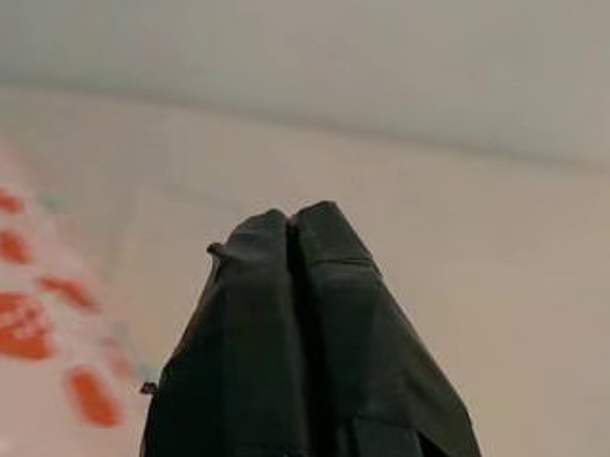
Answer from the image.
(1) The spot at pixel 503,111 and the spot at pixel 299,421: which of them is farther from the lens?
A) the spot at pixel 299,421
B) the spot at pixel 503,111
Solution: B
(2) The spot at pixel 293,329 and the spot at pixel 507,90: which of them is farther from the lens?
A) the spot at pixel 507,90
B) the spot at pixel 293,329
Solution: A
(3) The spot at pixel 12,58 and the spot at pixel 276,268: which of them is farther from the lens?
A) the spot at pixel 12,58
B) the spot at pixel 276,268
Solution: A
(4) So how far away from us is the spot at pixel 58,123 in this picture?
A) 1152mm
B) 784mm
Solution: B
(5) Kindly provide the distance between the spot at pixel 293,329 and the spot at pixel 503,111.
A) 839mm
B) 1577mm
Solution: A
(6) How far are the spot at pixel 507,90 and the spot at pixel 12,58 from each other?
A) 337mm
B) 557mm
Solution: B
